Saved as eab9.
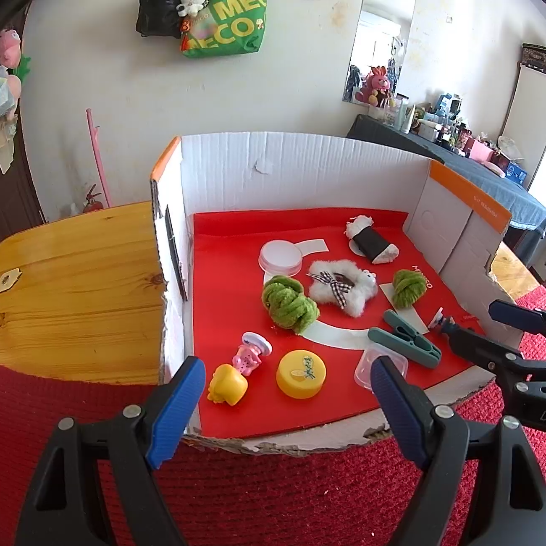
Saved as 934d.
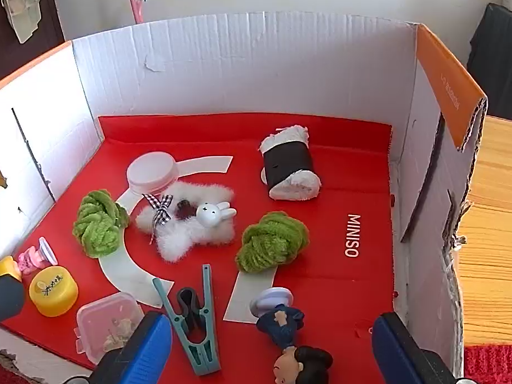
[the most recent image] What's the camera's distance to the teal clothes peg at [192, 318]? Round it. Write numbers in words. Fifteen centimetres.
